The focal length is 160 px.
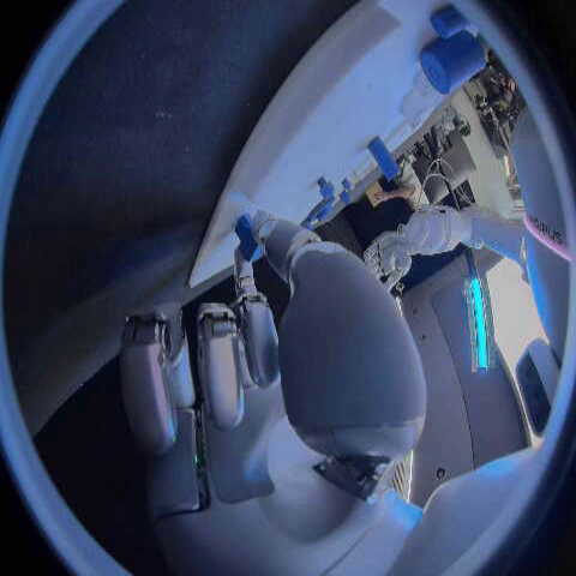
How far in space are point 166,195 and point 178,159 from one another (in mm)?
16

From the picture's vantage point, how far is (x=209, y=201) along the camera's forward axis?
86 millimetres

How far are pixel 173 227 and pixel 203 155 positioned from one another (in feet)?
0.133

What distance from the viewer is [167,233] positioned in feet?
0.258

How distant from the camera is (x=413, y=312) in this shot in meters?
1.923

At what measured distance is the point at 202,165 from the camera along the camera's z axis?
61 mm

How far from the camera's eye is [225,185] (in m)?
0.085

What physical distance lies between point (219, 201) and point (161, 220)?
1.43 inches

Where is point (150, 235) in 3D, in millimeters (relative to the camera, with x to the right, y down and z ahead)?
(-72, -22, 69)

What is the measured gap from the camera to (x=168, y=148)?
4.2cm

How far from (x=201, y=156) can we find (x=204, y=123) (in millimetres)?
14

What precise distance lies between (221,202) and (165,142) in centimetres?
5.1

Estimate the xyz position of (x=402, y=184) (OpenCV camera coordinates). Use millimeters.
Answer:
(1203, -836, 1252)

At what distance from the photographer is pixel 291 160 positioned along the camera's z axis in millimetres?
83

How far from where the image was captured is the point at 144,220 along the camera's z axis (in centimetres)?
5.8

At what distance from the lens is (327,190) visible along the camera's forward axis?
125mm

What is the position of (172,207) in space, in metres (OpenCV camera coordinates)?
(-0.057, -0.033, 0.067)

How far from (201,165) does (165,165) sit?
1.8 centimetres
